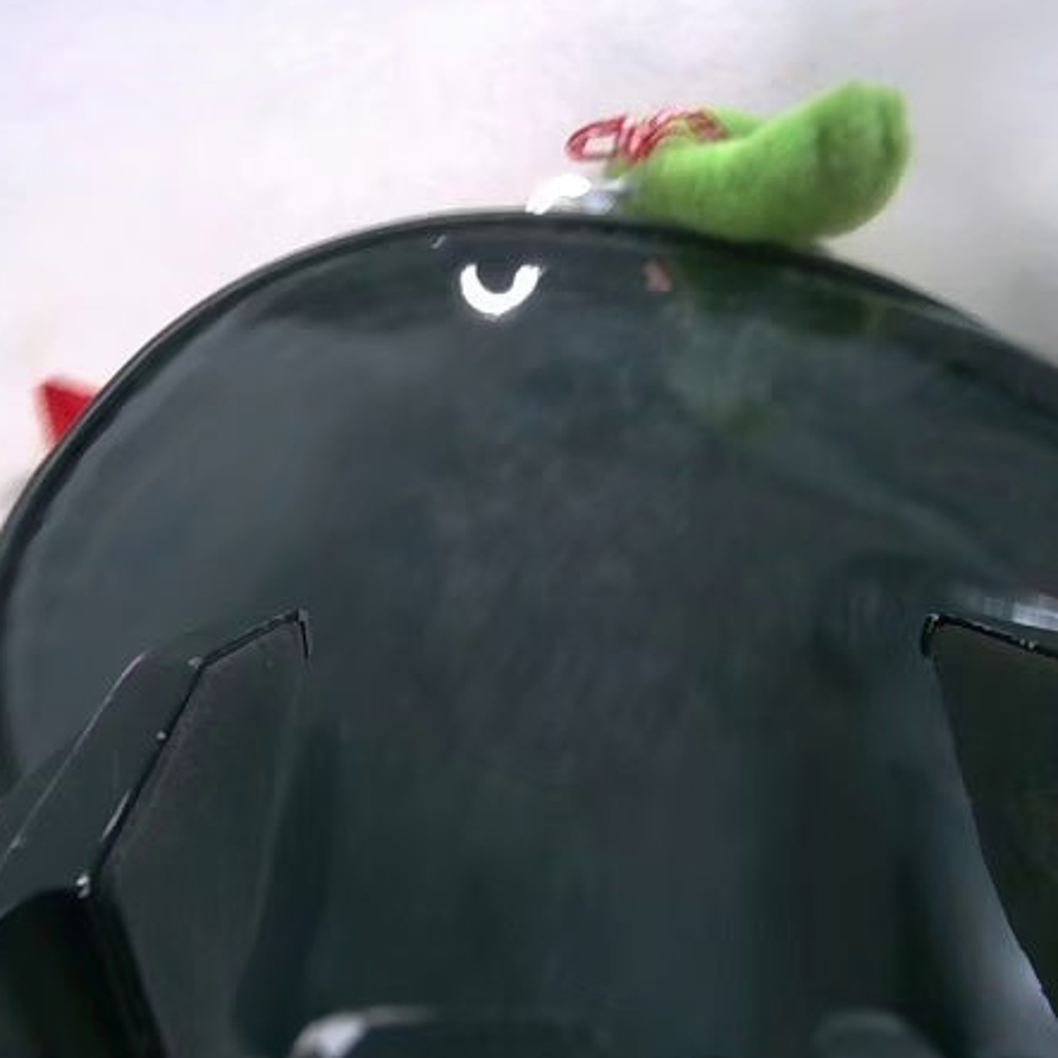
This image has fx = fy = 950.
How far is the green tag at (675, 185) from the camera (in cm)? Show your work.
Physical size ~ 8.1 cm
Edge pixels: (526, 206), (907, 154)
Size in pixels = sqrt((907 - 526)**2 + (206 - 154)**2) = 385 px
Depth = focal length * physical size / size in pixels = 950 * 8.1 / 385 = 20.0 cm
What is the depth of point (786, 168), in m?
0.183
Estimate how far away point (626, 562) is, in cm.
14.0
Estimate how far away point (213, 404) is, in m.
0.153
